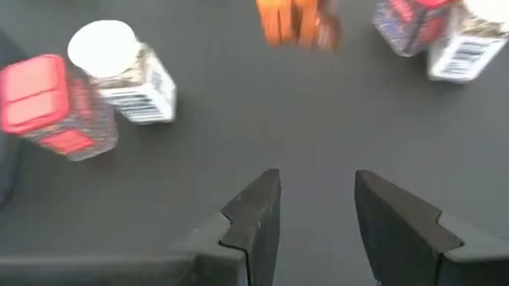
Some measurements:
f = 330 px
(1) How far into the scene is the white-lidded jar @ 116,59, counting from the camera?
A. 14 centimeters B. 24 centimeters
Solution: B.
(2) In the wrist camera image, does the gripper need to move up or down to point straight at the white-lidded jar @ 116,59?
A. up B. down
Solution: A.
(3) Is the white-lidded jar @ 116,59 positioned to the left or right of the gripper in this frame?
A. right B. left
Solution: B.
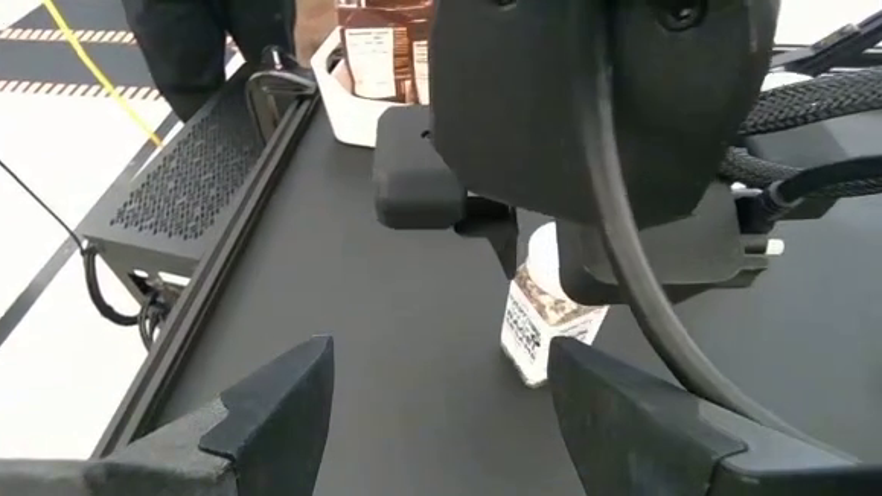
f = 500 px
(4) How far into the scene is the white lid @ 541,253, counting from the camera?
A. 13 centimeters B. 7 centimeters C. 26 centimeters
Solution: C.
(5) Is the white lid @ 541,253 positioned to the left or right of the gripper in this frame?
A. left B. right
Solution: B.
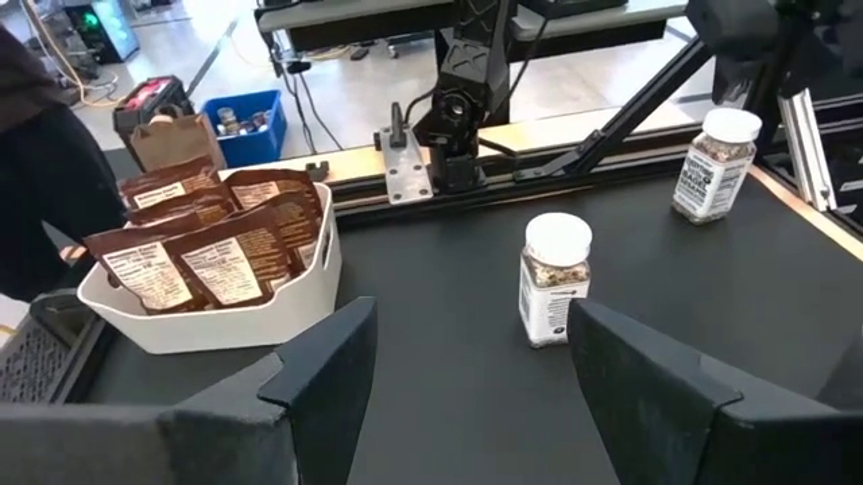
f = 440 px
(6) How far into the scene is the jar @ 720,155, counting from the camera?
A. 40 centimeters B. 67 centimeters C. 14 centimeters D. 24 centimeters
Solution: A.
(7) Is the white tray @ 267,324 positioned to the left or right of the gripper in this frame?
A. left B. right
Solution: A.
